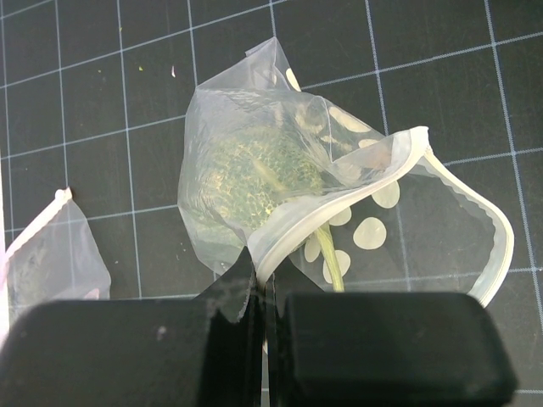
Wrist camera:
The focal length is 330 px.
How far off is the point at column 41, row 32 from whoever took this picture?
about 0.477 m
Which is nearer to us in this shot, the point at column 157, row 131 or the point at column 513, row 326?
the point at column 513, row 326
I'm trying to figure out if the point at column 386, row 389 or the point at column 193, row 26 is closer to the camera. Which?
the point at column 386, row 389
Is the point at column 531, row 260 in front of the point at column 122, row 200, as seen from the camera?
yes
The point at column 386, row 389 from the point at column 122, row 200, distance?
about 0.445 m
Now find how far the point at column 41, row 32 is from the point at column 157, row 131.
about 0.255 m
